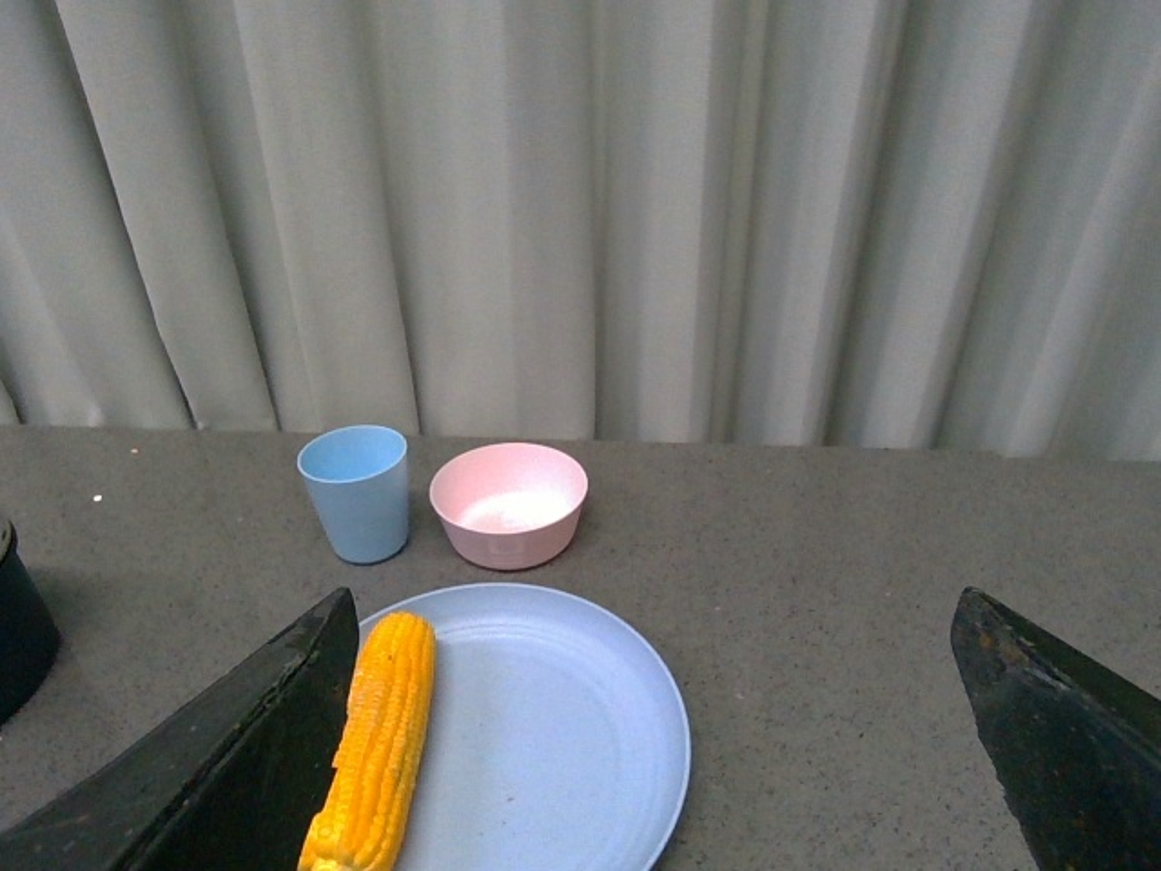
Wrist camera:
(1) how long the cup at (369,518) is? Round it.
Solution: Looks like 10 cm.
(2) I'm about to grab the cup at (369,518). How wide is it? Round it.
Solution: Around 7 cm across.
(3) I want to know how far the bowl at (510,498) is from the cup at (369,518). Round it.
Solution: About 13 cm, straight-line.
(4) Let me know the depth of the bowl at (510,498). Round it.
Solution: Close to 60 cm.
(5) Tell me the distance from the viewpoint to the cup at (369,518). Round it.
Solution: Looks like 51 cm.
